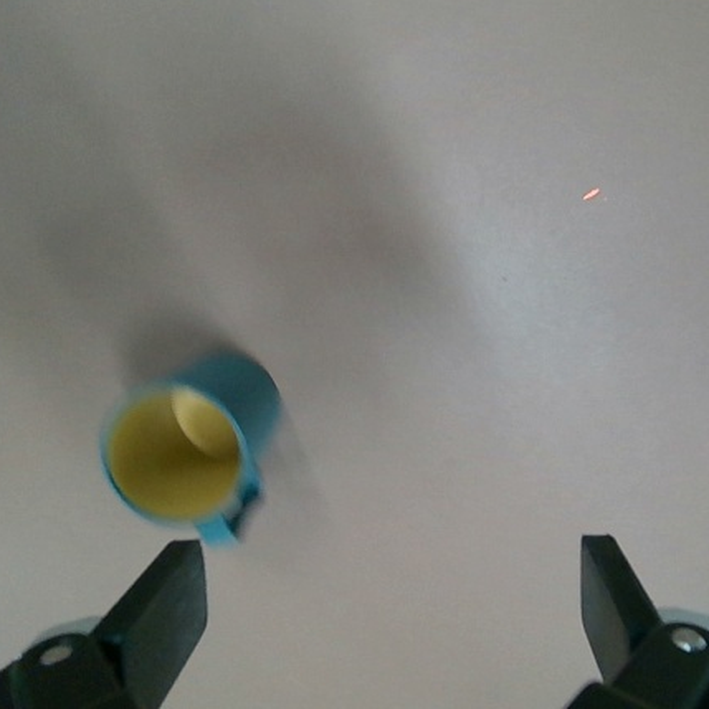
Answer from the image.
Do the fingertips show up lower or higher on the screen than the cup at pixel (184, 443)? lower
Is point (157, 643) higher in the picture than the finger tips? no
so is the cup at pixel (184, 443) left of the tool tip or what yes
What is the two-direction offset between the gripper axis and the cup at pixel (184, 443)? left: 0.155 metres; down: 0.056 metres
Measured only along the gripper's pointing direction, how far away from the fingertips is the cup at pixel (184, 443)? ~0.259 metres
